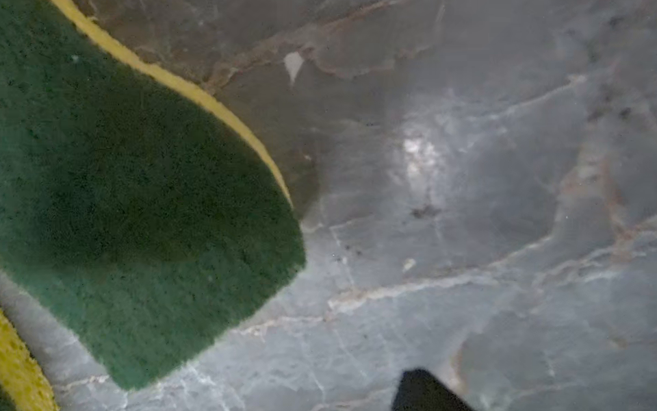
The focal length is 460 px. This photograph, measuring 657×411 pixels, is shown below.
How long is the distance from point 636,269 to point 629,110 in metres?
0.040

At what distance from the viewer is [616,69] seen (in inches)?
4.92

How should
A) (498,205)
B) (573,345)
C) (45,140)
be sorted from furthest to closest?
(573,345), (498,205), (45,140)

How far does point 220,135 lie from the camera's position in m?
0.100

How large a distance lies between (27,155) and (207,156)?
0.044m

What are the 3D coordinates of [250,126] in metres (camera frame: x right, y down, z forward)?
(-0.020, -0.019, 0.121)

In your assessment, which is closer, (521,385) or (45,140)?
(45,140)

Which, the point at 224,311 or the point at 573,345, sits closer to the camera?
the point at 224,311

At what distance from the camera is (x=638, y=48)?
0.405 ft

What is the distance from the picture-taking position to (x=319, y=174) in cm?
12.9

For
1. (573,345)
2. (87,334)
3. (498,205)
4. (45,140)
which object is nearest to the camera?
(45,140)

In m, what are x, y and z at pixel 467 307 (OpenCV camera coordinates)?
(0.034, 0.025, 0.150)

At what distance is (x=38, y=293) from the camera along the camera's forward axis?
0.110m

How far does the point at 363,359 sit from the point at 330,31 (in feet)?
0.302

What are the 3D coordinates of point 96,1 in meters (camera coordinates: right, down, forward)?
(-0.057, -0.048, 0.101)

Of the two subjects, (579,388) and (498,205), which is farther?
(579,388)

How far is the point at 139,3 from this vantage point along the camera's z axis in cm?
10.3

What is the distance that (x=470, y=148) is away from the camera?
0.130 meters

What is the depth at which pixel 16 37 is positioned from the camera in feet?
0.272

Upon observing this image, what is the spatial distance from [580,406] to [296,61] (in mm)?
122

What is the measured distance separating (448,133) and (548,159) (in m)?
0.023

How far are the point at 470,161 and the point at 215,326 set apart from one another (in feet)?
0.245

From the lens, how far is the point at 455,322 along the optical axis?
152 millimetres
